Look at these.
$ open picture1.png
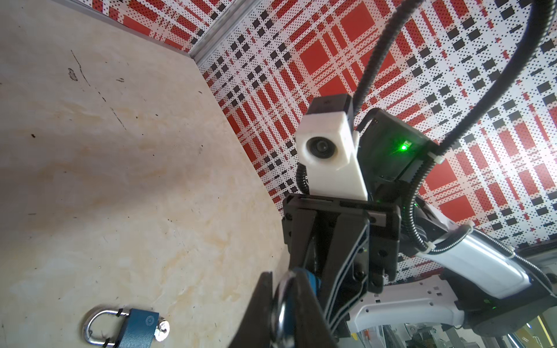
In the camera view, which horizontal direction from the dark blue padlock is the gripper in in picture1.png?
Right.
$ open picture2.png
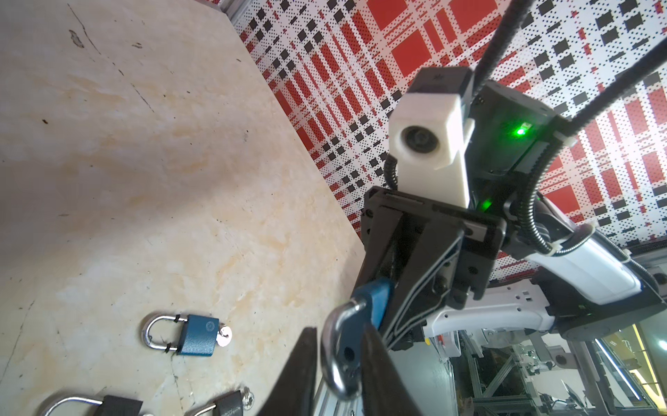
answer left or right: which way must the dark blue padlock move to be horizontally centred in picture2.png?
Right.
